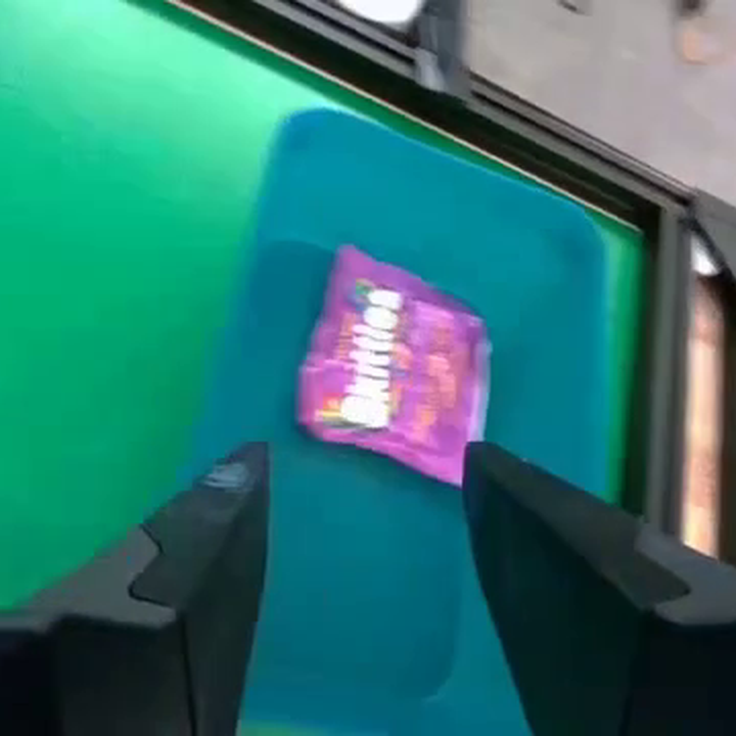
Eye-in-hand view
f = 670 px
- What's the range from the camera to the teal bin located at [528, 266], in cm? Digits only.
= 27.0
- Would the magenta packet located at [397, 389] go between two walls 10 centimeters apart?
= yes
